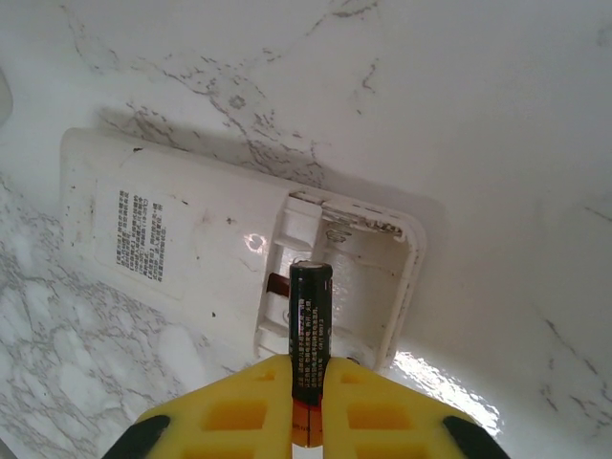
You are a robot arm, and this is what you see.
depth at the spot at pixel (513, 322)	94 mm
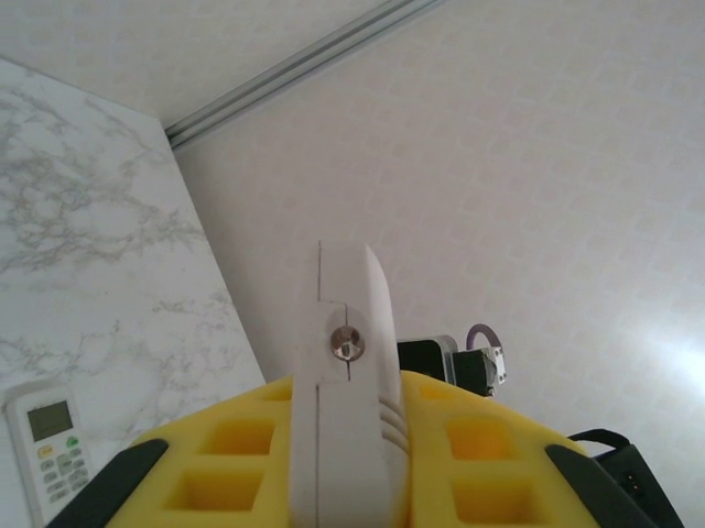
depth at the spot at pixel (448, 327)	733 mm
